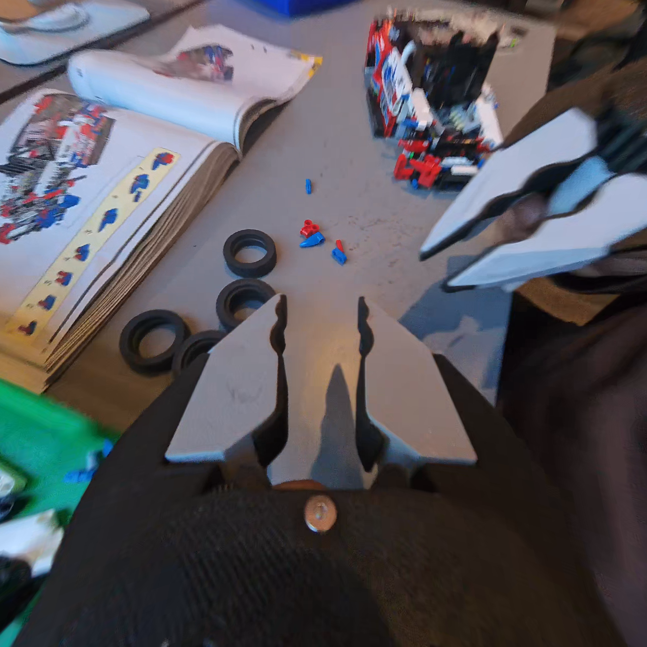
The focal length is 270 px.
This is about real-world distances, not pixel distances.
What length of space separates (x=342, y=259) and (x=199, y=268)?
0.396 feet

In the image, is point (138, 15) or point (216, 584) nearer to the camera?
point (216, 584)

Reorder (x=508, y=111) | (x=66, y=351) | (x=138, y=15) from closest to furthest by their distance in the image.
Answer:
(x=66, y=351) < (x=508, y=111) < (x=138, y=15)

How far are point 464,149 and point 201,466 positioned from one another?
13.77 inches

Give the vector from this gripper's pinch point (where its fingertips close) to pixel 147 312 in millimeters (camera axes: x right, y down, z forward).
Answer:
(-124, 7, 39)

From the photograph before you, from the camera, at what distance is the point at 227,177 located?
11.00 inches

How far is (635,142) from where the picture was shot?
0.128m

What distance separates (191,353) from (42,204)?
18.2cm

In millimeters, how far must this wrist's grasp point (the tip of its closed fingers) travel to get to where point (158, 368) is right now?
123

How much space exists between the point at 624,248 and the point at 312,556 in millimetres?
162

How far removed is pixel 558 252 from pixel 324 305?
5.71 inches

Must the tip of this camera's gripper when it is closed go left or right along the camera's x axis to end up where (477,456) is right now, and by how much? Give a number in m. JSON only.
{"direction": "right", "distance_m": 0.036}

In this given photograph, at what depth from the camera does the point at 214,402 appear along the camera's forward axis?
0.076m

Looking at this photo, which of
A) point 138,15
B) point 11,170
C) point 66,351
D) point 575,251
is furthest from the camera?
point 138,15

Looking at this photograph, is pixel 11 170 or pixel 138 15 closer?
pixel 11 170

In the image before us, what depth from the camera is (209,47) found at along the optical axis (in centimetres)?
39.5

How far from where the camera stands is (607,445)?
15.7cm

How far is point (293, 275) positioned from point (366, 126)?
9.49 inches

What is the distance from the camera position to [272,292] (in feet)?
0.645

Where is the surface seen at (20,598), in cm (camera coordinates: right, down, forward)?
(-13.7, 12.4, 12.2)

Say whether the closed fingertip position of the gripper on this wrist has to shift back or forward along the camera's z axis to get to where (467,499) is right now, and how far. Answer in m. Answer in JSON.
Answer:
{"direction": "back", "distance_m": 0.097}

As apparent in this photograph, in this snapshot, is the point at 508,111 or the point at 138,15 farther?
the point at 138,15

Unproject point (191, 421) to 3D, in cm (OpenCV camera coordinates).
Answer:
(-3.4, 2.5, 7.0)

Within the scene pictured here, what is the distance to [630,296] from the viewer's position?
10.48 inches

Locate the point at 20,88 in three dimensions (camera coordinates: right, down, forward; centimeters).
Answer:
(-36.3, -28.2, 32.5)

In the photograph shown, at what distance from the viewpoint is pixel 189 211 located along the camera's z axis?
9.59 inches

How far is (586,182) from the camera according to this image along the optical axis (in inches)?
5.76
